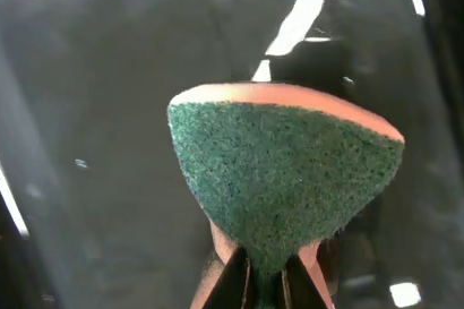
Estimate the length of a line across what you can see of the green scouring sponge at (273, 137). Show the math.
True span ≈ 4.4 cm
Edge pixels: (231, 84), (343, 224)
Span in the image = sqrt((343 - 231)^2 + (224 - 84)^2) = 179 px
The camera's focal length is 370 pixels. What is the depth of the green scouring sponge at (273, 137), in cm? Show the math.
Distance from the camera = focal length * true span / span in the image = 370 * 4.4 / 179 = 9.1 cm
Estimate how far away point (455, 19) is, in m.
0.11
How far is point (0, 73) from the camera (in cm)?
14.0
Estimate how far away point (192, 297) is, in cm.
14.7
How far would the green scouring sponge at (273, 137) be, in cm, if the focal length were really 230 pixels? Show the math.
Distance from the camera = focal length * true span / span in the image = 230 * 4.4 / 179 = 5.7 cm
